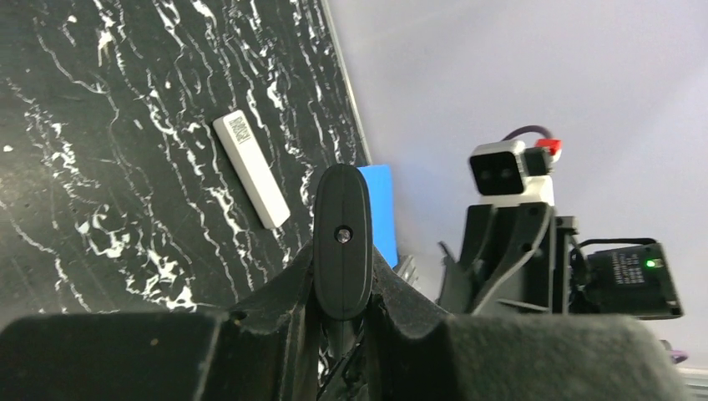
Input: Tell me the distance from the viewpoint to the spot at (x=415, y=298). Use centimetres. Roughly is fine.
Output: 9
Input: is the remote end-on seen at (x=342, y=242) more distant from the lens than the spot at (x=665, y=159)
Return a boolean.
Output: False
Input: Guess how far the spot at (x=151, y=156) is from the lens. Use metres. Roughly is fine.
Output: 0.35
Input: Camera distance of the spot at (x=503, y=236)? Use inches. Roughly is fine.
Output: 11
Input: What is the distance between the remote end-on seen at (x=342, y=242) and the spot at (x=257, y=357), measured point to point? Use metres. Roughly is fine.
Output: 0.04
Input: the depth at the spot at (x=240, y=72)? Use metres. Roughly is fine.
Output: 0.47
